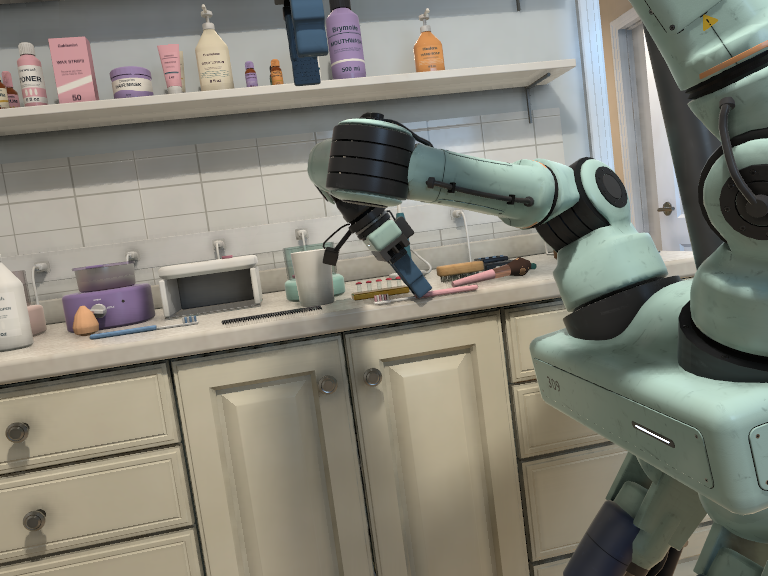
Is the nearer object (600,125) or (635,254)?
(635,254)

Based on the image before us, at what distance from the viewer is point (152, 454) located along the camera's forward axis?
95.7 centimetres

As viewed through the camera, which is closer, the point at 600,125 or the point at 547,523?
the point at 547,523

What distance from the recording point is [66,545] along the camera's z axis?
941mm

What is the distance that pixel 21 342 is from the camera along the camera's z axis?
1024mm

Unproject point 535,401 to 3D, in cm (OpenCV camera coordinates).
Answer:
(26.8, 20.1, 106.2)

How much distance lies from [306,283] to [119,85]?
66.6 centimetres

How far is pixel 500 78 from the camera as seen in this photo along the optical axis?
1.50m

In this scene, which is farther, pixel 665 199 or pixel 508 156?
pixel 665 199

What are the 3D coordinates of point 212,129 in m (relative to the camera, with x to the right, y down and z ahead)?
(-0.431, -0.398, 1.506)

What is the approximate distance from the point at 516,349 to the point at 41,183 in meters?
1.19

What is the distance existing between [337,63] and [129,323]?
0.75m

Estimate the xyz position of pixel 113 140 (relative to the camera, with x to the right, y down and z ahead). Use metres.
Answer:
(-0.662, -0.361, 1.468)

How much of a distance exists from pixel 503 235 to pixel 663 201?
146.8 centimetres

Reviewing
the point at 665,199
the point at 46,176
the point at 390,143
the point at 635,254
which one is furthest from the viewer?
the point at 665,199

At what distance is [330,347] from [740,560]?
2.028ft

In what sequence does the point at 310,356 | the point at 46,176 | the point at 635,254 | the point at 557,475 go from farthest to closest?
the point at 46,176 > the point at 557,475 > the point at 310,356 > the point at 635,254

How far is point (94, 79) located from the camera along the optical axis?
1.33 meters

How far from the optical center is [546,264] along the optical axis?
4.352 feet

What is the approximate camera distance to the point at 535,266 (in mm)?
1250

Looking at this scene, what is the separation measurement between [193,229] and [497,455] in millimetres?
932

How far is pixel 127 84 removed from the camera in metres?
1.32

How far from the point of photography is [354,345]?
1.00 meters
